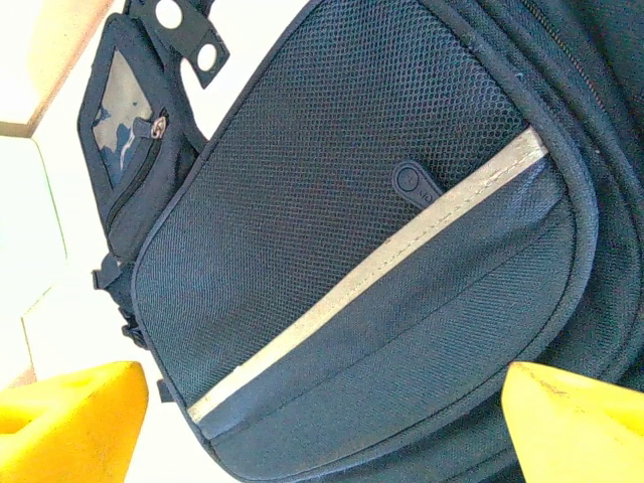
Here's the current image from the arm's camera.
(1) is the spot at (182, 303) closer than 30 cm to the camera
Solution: yep
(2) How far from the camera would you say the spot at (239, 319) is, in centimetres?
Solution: It's about 19.5 cm away.
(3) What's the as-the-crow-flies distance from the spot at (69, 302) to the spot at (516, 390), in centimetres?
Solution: I'd say 61.3 cm.
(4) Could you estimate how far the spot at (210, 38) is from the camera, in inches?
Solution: Maybe 8.2 in.
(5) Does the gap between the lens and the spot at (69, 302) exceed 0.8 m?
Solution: nope
